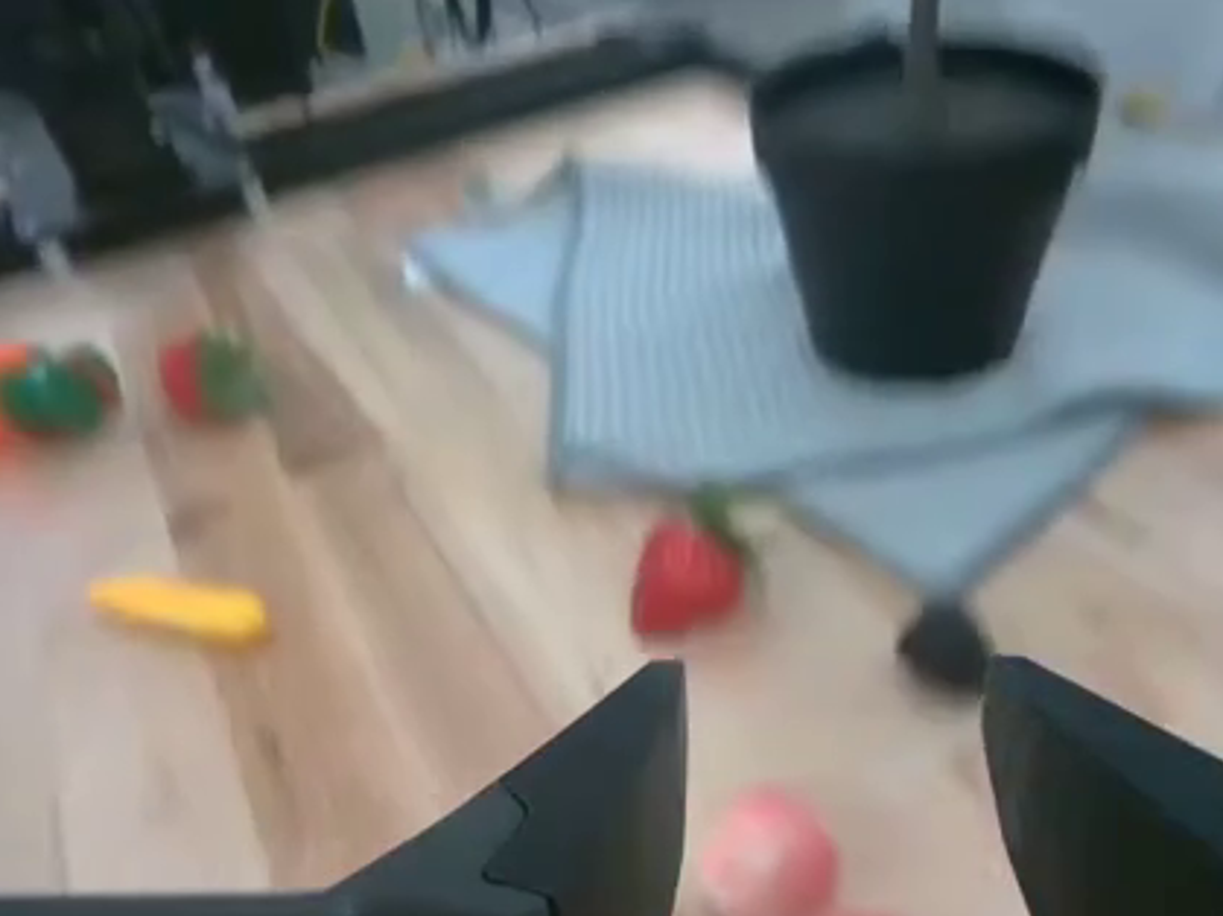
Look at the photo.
> Give me the width of the dark berry at (944, 637), please.
around 2.3 centimeters
> Where along the depth axis is the dark berry at (944, 637), counting from the camera?
around 24.8 centimeters
